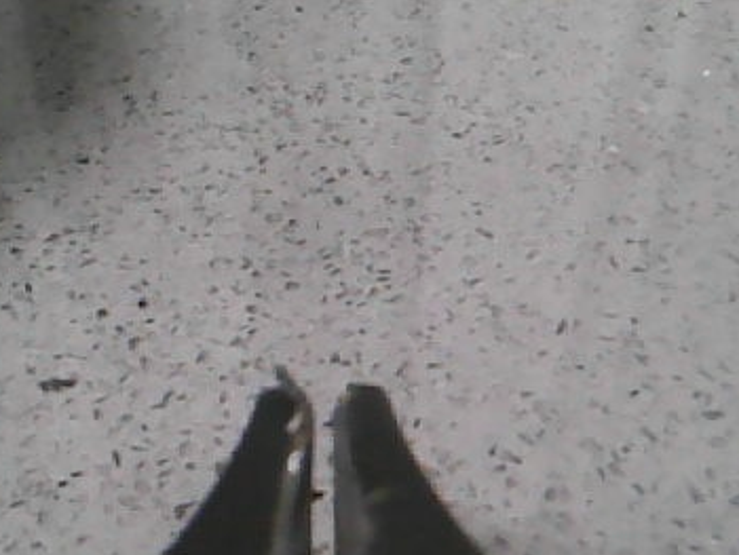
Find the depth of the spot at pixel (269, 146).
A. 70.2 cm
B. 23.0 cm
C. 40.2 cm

B. 23.0 cm

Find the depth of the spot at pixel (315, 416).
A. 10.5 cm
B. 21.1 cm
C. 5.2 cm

A. 10.5 cm

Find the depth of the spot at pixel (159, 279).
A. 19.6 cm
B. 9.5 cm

A. 19.6 cm

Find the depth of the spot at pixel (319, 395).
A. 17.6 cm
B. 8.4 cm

A. 17.6 cm

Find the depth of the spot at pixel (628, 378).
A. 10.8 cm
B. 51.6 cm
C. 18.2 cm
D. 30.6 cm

C. 18.2 cm

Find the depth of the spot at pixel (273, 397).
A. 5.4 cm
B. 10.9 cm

B. 10.9 cm

